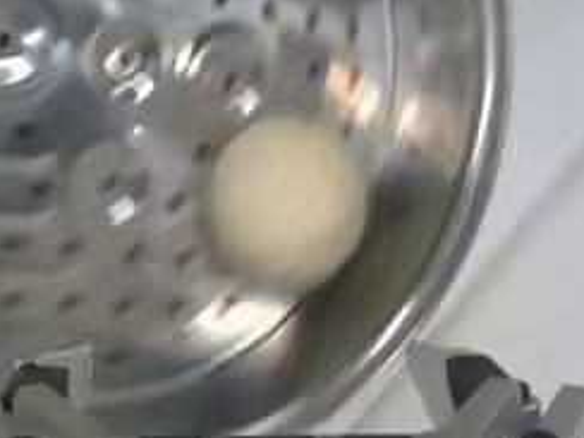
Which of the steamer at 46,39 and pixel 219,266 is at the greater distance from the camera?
pixel 219,266

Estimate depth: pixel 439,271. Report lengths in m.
0.339 meters

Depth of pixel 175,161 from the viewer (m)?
0.346 meters

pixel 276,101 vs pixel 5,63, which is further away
pixel 276,101

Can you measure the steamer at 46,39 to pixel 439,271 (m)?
0.188 meters

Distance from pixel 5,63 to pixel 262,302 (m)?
0.151 meters

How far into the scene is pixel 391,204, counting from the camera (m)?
0.365 meters

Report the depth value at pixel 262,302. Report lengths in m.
0.357 meters

